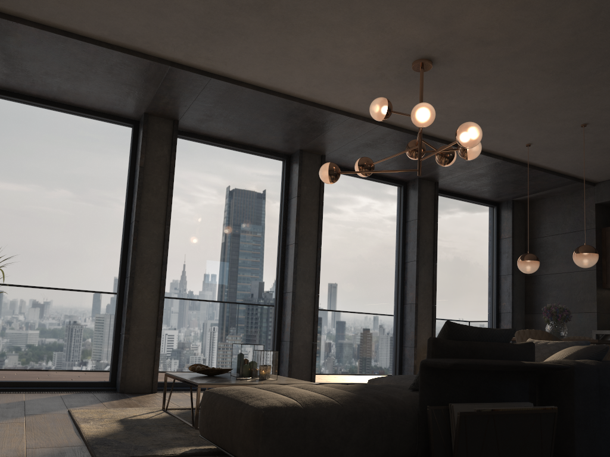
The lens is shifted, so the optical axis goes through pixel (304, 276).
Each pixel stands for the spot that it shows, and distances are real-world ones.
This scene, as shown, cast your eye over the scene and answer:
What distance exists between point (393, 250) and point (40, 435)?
17.8 feet

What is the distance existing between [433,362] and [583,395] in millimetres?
952

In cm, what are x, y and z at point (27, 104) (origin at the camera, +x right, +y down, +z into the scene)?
(-288, -179, 546)

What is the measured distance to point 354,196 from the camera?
24.0 feet

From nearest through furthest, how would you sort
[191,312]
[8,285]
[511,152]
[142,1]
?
[142,1] → [8,285] → [191,312] → [511,152]

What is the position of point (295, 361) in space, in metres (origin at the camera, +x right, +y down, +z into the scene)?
(-0.12, 1.03, 6.38)

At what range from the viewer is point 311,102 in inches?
212

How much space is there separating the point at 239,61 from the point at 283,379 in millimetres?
2802

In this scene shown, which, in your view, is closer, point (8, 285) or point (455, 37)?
point (455, 37)

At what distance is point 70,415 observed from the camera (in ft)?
12.6

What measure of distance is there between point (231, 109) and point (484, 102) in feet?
8.45

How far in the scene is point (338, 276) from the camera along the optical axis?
23.2ft

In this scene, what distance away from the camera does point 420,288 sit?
7.39 metres

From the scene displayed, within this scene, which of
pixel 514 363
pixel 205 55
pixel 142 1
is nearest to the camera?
pixel 514 363

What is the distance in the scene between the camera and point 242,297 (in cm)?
641

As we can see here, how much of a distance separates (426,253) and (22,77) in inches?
209

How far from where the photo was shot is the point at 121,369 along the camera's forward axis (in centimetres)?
541

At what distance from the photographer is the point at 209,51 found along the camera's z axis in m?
4.52

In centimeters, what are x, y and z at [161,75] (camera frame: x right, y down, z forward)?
(-134, -187, 489)

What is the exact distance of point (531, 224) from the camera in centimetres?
841

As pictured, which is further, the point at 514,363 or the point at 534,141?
the point at 534,141

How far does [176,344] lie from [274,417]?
3.91m
